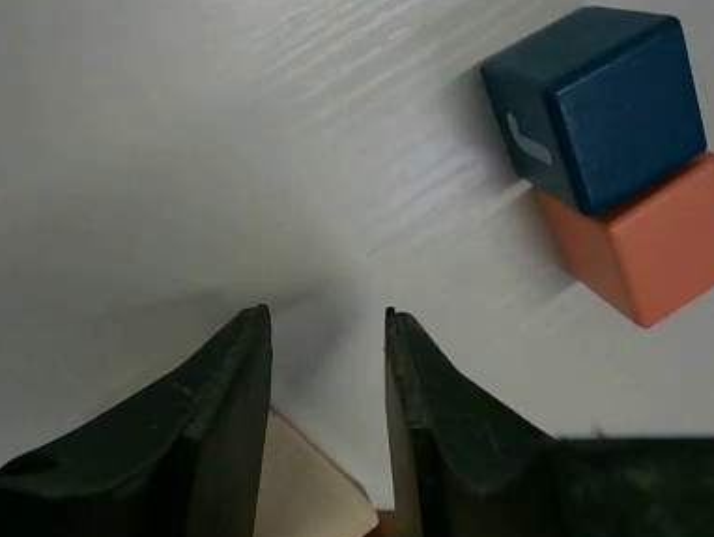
The point at [292, 94] — depth? Round it. Answer: The camera is 0.15 meters from the point at [292, 94].
How far away from the viewer does the point at [236, 210] sit? Round it. Answer: That's 0.15 meters.
Compute the depth of the point at [174, 29] in camera coordinates. Round it. Answer: It's about 0.14 meters away.
How far are the point at [30, 75] and the point at [264, 98] from each other? Round it. Answer: Just about 0.04 meters.
So is the point at [640, 259] further from the camera than 0.07 meters, would you say? True or false? Answer: true
From where this photo was taken, how far away is the point at [264, 98]? Round it. Answer: Close to 0.15 meters.
